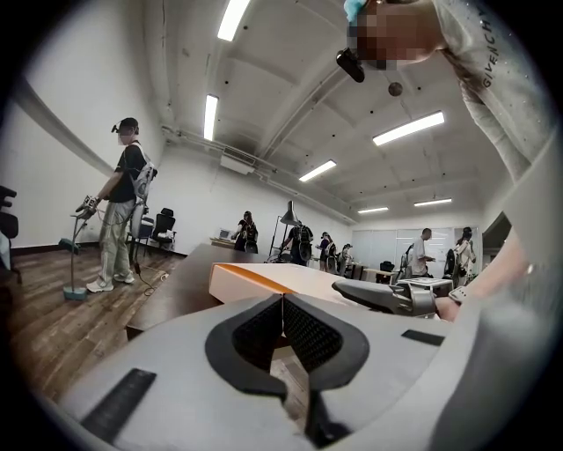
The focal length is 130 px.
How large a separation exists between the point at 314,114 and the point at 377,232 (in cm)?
537.7

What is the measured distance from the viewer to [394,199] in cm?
472.0

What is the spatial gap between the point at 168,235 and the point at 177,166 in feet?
6.833

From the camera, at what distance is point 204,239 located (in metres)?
3.520

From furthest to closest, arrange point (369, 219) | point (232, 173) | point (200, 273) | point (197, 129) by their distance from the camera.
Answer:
1. point (369, 219)
2. point (232, 173)
3. point (197, 129)
4. point (200, 273)

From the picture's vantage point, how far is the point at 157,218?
2673 mm

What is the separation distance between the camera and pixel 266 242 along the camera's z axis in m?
4.389

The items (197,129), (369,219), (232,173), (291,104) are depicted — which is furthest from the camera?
(369,219)

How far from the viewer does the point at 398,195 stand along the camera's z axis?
4459mm

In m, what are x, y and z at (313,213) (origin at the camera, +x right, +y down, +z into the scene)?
(1.333, -0.529, 5.428)

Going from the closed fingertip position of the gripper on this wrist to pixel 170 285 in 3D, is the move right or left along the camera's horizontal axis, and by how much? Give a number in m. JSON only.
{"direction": "left", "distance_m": 0.252}

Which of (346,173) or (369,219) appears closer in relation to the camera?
(346,173)

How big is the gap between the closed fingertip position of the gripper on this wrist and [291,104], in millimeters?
3047

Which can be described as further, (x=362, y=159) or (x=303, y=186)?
(x=303, y=186)

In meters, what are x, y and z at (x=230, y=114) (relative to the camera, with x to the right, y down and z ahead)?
(-1.198, -2.617, 2.442)

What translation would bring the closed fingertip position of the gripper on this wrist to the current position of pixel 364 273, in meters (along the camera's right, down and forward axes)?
(3.618, 2.010, 4.978)

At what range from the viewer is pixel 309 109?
6.996 ft

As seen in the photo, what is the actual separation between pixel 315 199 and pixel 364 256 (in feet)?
11.391

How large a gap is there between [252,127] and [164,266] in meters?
3.739

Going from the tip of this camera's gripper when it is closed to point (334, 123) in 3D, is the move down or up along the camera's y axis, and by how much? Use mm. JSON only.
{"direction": "up", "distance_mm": 2368}

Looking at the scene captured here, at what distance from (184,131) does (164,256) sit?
3.259 m

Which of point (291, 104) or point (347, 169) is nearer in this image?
point (291, 104)

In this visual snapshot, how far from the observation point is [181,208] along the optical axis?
3.243m

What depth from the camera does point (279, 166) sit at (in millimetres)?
4395

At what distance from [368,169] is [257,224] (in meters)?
4.048

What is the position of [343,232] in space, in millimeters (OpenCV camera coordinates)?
(3103, 335, 6306)

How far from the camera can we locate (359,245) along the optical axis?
583.7 cm
